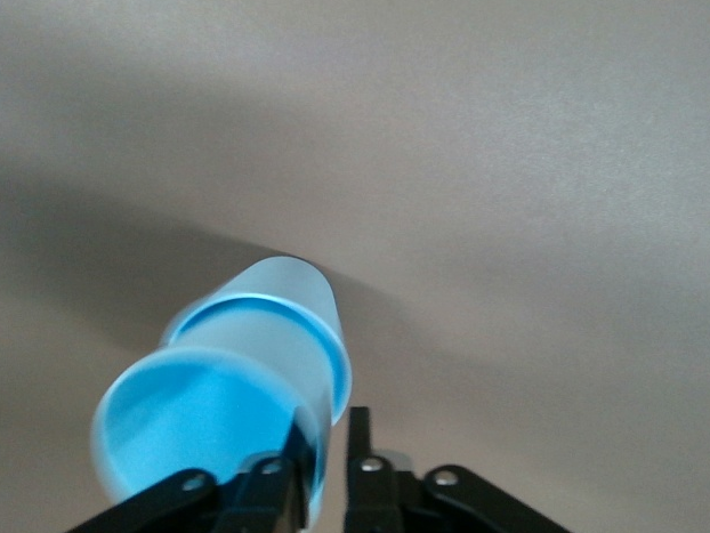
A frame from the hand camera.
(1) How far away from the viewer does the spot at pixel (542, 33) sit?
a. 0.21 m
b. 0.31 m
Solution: a.
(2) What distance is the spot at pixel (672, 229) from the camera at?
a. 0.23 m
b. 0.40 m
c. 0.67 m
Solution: a.
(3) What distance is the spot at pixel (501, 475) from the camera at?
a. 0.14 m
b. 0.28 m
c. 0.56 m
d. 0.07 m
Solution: b.
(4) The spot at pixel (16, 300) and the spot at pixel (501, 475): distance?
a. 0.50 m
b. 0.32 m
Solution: b.
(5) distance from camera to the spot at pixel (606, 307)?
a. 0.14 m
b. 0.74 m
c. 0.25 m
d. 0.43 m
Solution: c.
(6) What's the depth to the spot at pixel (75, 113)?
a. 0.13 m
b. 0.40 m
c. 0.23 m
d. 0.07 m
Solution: c.
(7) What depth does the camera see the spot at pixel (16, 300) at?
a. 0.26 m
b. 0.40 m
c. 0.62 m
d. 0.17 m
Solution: a.
